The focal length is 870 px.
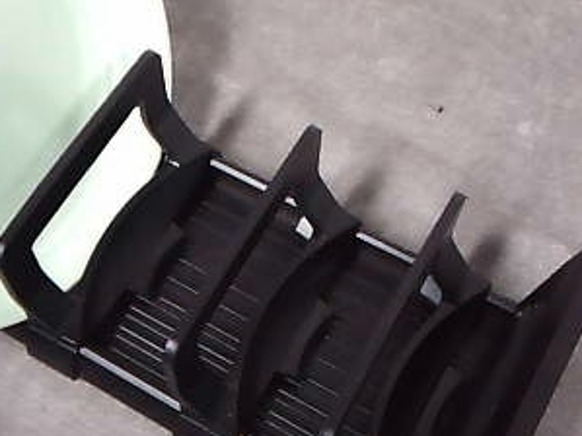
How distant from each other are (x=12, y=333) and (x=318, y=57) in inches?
7.84

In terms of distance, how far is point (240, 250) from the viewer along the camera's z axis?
30.1 cm

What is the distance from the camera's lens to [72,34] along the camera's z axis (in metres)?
0.360

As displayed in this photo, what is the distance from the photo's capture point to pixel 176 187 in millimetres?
370

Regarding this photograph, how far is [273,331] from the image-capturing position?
1.126ft

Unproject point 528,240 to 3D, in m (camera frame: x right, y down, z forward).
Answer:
(0.101, 0.010, 0.395)

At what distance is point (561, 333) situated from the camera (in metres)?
0.289

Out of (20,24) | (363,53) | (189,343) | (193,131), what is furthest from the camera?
(363,53)

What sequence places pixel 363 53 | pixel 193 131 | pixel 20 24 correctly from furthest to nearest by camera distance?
pixel 363 53, pixel 193 131, pixel 20 24

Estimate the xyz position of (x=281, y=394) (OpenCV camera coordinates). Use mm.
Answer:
(-4, 70, 346)

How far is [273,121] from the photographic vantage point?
41.8 centimetres

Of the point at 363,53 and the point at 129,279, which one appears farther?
the point at 363,53

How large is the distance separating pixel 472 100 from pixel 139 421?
8.53 inches

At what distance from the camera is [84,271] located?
339 millimetres

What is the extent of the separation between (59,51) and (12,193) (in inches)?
2.45

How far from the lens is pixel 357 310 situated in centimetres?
36.6

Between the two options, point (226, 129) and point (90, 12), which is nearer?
point (90, 12)

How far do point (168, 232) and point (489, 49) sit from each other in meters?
0.185

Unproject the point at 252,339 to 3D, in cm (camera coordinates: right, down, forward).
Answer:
(-1.4, 4.6, 32.9)

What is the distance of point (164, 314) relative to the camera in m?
0.361

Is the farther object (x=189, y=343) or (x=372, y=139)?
(x=372, y=139)

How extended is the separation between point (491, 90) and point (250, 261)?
15.0cm

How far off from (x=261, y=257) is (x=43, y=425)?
0.113m
